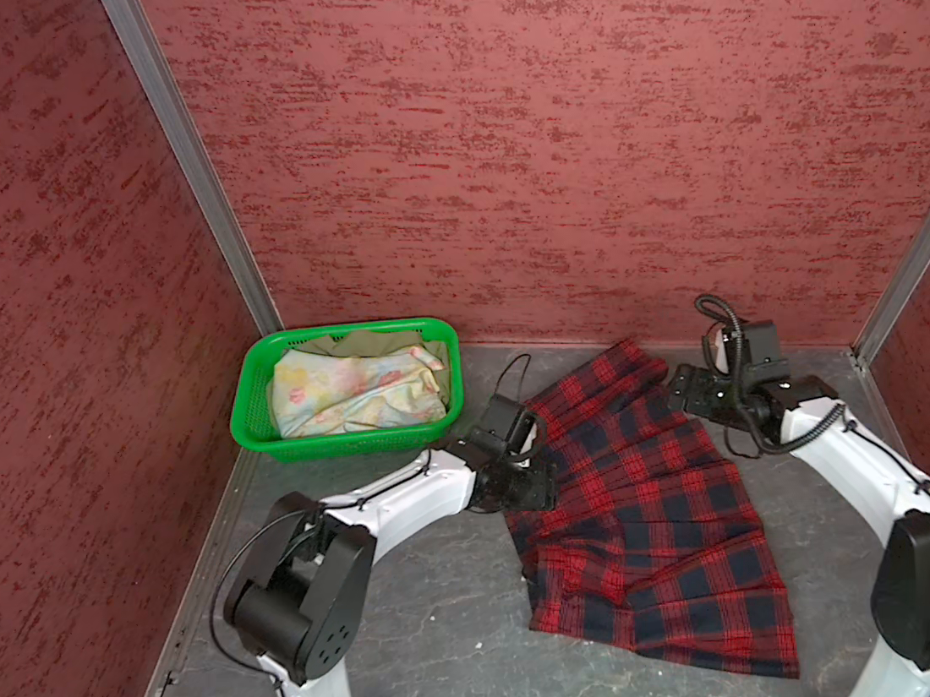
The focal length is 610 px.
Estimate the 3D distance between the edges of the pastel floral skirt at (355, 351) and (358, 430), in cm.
16.5
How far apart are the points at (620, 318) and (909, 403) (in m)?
0.559
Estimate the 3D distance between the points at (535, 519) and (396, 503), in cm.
44.9
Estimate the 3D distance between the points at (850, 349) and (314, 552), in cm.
114.8
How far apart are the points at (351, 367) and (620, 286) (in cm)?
52.1
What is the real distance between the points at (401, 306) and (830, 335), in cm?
87.9
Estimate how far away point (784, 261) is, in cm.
111.6
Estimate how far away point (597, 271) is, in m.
1.123
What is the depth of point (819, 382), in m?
0.674
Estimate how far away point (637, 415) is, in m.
1.100
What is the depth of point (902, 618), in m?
0.518
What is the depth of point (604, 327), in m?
1.244
